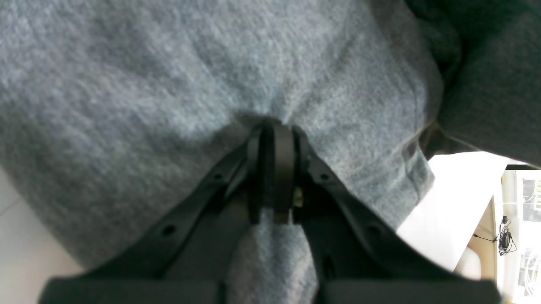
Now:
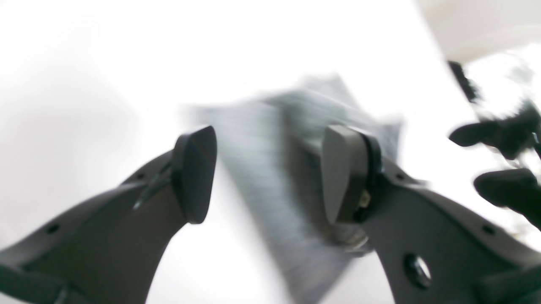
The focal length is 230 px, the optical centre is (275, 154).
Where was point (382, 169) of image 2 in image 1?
on the gripper
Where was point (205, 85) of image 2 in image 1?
out of view
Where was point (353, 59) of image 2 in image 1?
out of view
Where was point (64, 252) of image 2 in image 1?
on the gripper
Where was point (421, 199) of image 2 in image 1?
on the gripper
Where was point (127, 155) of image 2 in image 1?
out of view
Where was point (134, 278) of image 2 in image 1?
on the gripper
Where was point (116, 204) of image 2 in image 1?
on the gripper
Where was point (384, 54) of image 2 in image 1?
out of view
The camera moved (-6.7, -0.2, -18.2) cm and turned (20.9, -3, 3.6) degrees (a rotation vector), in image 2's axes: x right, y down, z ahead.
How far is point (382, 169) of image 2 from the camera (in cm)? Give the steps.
Same point in image 1: it moves with the camera, so can't triangulate
Depth by eye ≈ 8.0 cm
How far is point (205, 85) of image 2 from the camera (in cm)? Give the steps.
Same point in image 1: out of view, so can't triangulate
Depth by eye ≈ 22.5 cm
